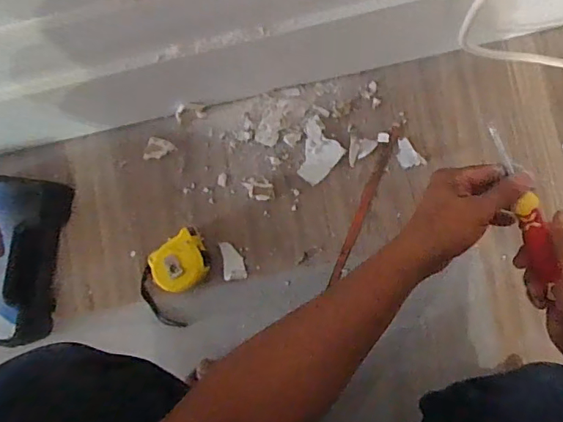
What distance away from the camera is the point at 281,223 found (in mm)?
724

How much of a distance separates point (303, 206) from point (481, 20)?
0.357 metres

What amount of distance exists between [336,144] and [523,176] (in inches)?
13.16

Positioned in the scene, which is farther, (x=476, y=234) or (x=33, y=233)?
(x=33, y=233)

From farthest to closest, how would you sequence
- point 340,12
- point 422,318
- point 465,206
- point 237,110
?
1. point 237,110
2. point 422,318
3. point 340,12
4. point 465,206

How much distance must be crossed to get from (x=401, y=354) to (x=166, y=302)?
35.7cm

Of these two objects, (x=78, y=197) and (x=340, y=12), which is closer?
(x=340, y=12)

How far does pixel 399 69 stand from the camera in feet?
2.230

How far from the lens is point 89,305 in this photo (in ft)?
2.679

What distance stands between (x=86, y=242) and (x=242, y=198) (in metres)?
0.267

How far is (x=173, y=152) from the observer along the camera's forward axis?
0.780 m

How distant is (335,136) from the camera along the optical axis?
0.706 m

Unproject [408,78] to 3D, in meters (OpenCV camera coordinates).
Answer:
(0.189, -0.198, 0.677)

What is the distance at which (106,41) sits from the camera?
0.597 meters

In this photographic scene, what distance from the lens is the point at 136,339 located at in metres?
0.786

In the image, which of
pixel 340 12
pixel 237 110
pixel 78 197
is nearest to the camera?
pixel 340 12

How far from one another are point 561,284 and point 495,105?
0.342m

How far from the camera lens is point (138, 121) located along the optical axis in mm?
780

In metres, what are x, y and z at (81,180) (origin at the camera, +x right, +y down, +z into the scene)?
(-0.311, -0.051, 0.823)

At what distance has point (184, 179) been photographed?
0.777m

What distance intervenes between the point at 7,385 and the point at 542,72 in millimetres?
701

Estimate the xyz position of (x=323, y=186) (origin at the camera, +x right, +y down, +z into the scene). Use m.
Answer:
(0.066, -0.038, 0.708)
